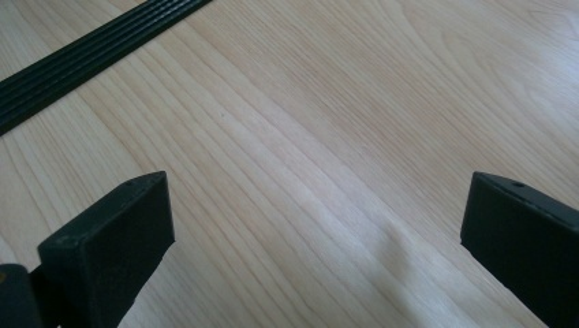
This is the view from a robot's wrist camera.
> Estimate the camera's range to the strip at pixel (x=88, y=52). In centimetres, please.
The distance between the lens and the strip at pixel (x=88, y=52) is 17.1 cm.
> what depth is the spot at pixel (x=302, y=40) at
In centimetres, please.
The depth of the spot at pixel (x=302, y=40) is 17.4 cm.
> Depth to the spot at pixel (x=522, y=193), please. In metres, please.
Relative to the camera, the spot at pixel (x=522, y=193) sits at a depth of 0.072 m.
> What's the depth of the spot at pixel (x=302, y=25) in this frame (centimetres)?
From where the picture was taken, the spot at pixel (x=302, y=25) is about 17.8 cm away.
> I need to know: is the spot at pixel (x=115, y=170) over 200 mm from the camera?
No
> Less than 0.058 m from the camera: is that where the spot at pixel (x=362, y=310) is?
No
